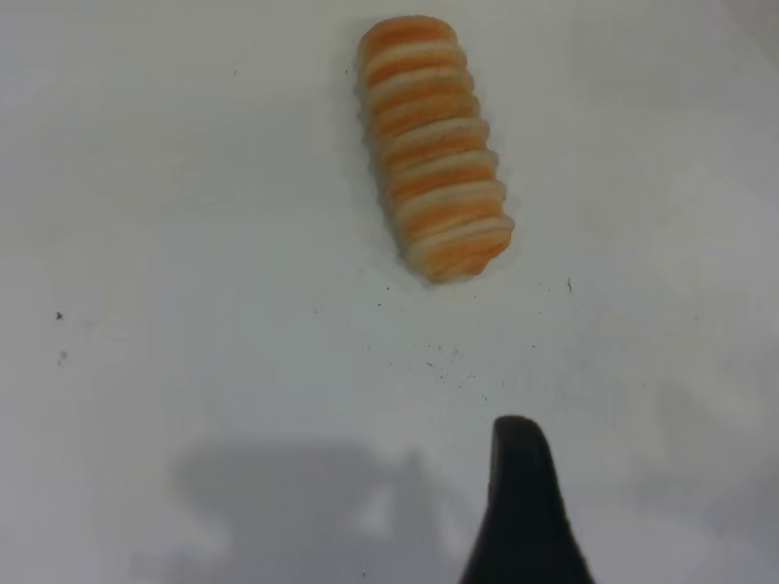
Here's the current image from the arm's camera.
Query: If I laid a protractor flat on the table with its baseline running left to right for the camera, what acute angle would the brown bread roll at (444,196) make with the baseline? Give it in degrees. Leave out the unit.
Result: 77
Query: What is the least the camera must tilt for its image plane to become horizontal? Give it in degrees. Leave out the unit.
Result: 14
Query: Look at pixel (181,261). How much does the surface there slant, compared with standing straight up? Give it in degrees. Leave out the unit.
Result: 90
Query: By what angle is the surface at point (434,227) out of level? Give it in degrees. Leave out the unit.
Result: 20
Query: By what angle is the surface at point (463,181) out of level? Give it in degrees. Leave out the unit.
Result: 4
